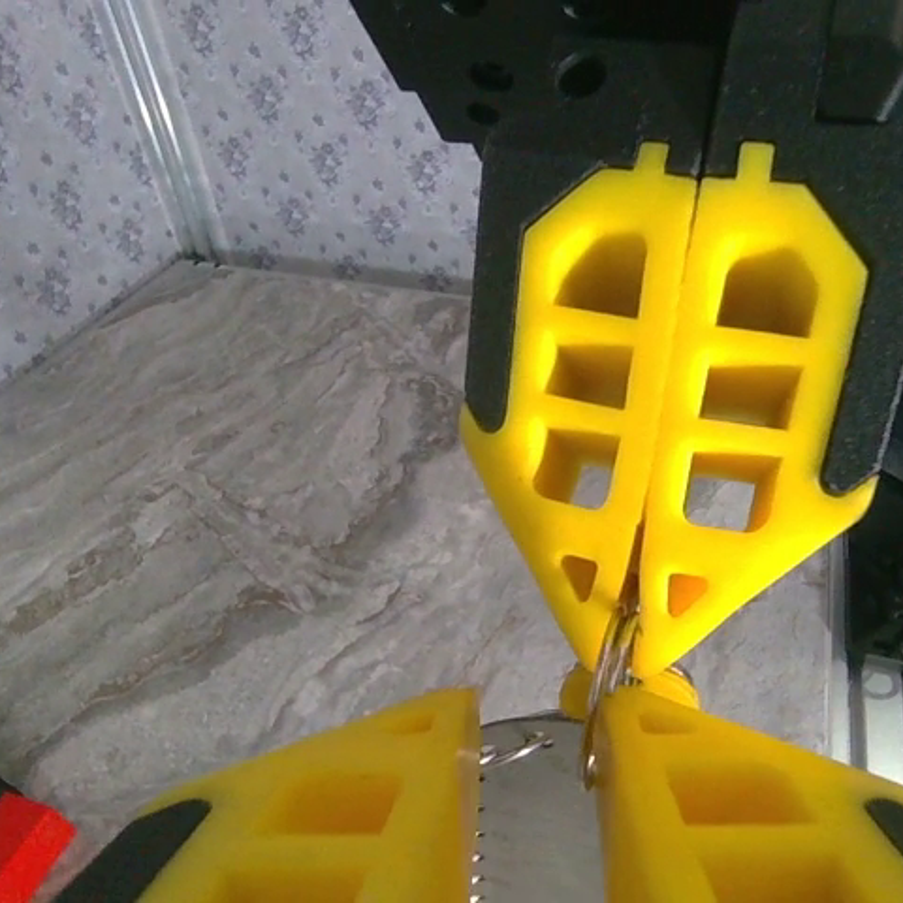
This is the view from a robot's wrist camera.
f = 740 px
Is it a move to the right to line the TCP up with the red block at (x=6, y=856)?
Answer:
no
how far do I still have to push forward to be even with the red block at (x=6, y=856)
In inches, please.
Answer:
6.1 in
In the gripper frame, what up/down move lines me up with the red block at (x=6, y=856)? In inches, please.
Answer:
down 9.6 in
